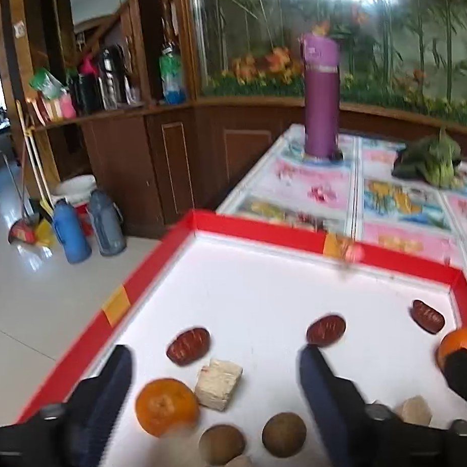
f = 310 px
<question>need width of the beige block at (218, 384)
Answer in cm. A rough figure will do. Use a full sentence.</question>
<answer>The breadth of the beige block at (218, 384) is about 2cm.</answer>
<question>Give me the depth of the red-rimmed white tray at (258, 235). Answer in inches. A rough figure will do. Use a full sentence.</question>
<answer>The camera sees the red-rimmed white tray at (258, 235) at a depth of 11in.</answer>
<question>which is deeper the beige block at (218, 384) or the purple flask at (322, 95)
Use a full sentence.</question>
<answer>Of the beige block at (218, 384) and the purple flask at (322, 95), the one sitting further away is the purple flask.</answer>
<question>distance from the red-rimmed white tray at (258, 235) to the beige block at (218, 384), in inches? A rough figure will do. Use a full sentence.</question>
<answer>Measured in 3D, the distance from the red-rimmed white tray at (258, 235) to the beige block at (218, 384) is 6in.</answer>
